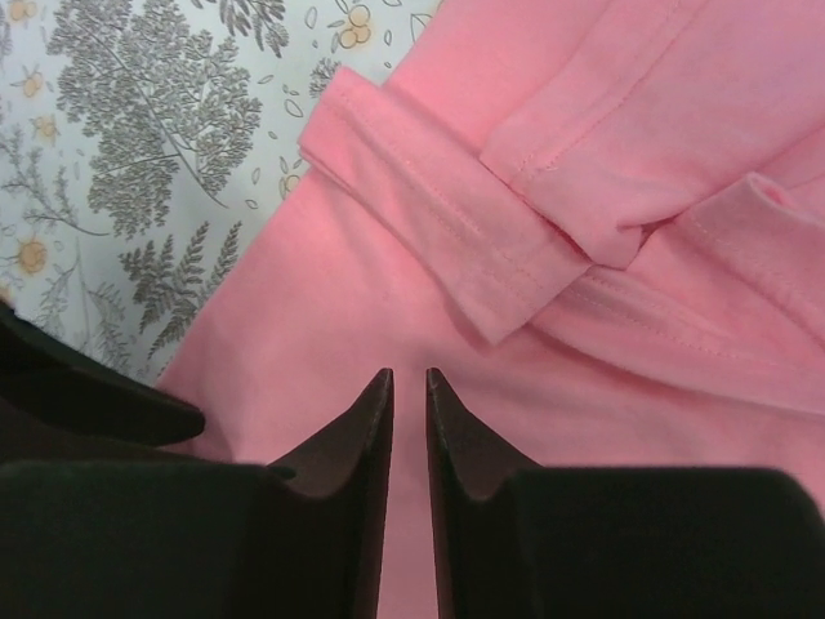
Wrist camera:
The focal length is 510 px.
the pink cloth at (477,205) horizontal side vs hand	right
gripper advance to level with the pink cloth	48 mm
